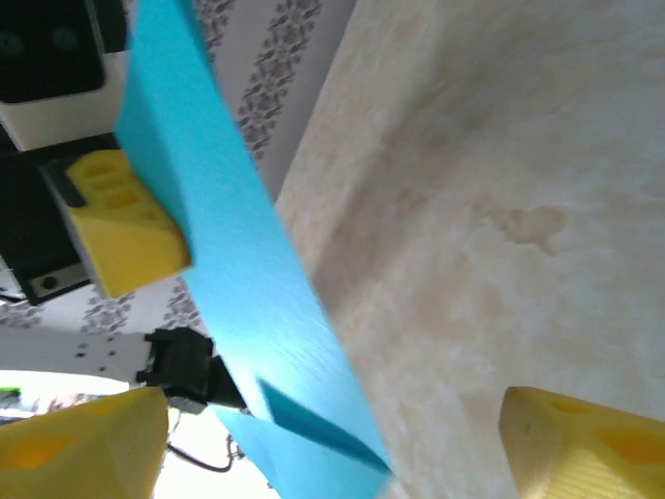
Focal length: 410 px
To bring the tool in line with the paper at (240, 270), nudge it left.
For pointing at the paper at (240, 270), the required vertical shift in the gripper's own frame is up.
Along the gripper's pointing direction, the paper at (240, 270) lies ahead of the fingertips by 25 mm.
